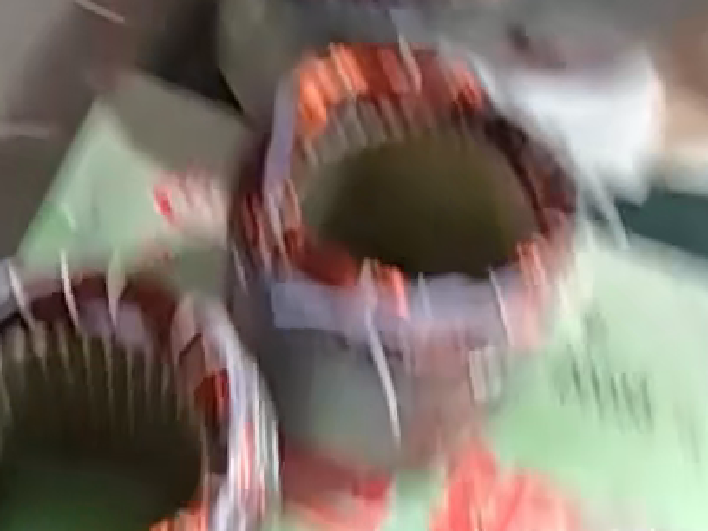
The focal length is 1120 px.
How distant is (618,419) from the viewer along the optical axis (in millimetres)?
624

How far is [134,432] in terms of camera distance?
1.858 ft

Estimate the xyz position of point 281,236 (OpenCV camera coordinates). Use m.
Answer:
(-0.030, -0.011, 0.449)

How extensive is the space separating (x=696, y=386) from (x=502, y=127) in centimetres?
21.7

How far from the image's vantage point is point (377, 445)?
0.565m

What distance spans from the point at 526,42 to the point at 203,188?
0.781 ft

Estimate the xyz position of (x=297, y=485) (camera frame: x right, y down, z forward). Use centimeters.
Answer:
(-2.9, 10.9, 55.4)

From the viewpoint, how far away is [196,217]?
64.6 cm

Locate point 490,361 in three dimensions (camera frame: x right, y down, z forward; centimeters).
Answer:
(5.5, 4.0, 46.5)

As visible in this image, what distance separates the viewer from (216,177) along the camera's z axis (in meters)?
0.670

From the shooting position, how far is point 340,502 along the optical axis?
0.560m

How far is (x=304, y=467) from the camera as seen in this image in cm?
56.2

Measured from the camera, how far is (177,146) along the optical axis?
67.0cm

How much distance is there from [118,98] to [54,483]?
0.242 metres

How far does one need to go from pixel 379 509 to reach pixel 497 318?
162mm

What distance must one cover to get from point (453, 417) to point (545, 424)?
0.090 metres

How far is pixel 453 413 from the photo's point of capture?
56.7 centimetres
